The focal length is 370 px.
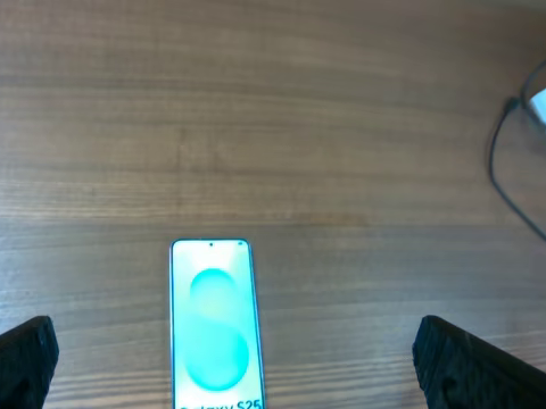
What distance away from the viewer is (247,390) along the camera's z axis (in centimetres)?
28.1

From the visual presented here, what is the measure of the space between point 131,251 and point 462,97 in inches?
18.45

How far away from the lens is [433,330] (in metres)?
0.092

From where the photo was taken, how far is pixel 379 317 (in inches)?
13.75

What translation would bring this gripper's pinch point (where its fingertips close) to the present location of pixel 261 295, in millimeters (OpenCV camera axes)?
(-1, 46, 227)

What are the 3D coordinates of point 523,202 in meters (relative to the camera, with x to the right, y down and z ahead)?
(0.302, -0.002, 0.473)

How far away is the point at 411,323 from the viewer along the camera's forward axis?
1.172 ft

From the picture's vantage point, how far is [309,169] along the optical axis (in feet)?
1.280

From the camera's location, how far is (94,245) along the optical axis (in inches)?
11.44

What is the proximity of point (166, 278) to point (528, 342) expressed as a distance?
36.5 centimetres

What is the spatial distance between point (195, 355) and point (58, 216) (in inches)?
6.26

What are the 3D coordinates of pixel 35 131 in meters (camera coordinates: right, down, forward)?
(-0.213, -0.066, 0.311)

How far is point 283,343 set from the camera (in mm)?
311

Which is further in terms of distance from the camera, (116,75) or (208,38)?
(208,38)

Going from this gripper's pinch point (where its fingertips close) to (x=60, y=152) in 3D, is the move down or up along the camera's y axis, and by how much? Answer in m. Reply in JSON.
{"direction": "up", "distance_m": 0.080}

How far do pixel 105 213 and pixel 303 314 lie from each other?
0.193 m

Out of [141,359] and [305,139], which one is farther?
[305,139]

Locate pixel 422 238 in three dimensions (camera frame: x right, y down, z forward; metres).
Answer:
(0.156, 0.035, 0.402)

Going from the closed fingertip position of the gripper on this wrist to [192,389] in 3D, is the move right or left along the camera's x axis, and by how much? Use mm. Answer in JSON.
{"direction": "left", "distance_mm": 50}

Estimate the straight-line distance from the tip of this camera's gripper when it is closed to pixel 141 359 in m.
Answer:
0.215

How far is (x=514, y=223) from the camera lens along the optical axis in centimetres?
45.4

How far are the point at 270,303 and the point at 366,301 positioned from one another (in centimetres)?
9.4

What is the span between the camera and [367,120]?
17.49 inches

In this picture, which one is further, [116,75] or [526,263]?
[526,263]

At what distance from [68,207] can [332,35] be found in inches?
15.06

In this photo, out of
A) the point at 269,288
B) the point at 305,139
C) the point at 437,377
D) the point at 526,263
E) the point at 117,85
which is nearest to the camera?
the point at 437,377

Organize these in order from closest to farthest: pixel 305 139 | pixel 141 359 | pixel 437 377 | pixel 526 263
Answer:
pixel 437 377, pixel 141 359, pixel 305 139, pixel 526 263
